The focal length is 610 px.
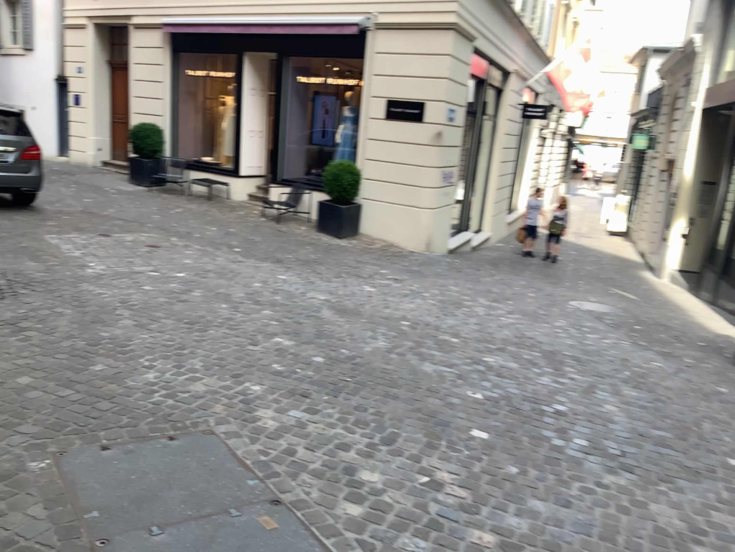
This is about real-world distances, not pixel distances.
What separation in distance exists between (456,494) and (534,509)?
1.09 ft

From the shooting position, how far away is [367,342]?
4.86 m

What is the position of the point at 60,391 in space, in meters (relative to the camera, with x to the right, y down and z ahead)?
(-1.59, 0.60, 3.22)

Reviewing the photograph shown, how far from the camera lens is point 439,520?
244cm

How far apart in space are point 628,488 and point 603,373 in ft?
6.94

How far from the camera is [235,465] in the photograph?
2680 mm

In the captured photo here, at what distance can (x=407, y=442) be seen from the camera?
3121 mm

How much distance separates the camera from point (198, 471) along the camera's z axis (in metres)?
2.59

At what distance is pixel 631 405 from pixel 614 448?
3.11 feet

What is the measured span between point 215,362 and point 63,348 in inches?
37.4

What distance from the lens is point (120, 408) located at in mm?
3117

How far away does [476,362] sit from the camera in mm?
4734

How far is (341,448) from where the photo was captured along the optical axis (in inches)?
117

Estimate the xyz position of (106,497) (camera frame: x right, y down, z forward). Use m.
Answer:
(-0.96, 0.83, 2.31)

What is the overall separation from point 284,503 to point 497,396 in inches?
77.8

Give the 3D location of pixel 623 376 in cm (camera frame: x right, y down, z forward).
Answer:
(210, 81, 492)

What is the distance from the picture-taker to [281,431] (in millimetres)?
3076
